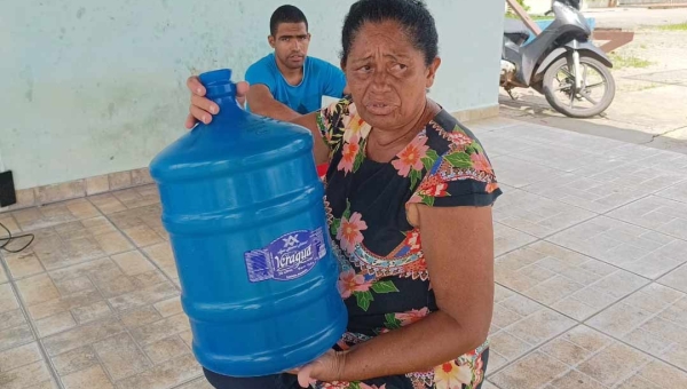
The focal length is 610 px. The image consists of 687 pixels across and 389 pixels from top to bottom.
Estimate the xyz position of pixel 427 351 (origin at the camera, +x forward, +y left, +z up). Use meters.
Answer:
(1.25, -0.17, -0.32)

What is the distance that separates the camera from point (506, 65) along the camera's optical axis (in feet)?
23.6

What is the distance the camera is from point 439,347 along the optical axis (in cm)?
125

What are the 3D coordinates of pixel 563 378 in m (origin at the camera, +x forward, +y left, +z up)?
(2.38, -0.86, -0.72)

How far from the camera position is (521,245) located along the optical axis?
11.7 feet

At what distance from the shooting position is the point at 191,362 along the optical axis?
2527 millimetres

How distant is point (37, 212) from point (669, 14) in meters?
21.9

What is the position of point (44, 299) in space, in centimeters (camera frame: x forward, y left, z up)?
(306, 151, -53)

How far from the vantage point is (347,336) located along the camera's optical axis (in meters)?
1.45

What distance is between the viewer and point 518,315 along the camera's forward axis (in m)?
2.83

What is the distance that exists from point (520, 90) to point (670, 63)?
3444 millimetres

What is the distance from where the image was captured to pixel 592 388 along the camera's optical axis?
2.31 meters

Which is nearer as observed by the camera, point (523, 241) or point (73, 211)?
point (523, 241)

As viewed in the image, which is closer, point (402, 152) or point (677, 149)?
point (402, 152)

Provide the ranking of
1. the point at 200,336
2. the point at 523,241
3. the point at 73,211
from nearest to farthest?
the point at 200,336 < the point at 523,241 < the point at 73,211

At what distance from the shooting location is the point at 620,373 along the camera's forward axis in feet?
7.88

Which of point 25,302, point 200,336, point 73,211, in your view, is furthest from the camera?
point 73,211

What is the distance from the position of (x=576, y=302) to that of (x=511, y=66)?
15.7ft

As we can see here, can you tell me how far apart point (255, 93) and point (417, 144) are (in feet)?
5.49

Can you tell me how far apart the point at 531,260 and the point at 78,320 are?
92.9 inches

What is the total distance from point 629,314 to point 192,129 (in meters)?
2.35

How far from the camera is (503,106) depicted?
24.9 ft

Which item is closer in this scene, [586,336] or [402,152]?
[402,152]
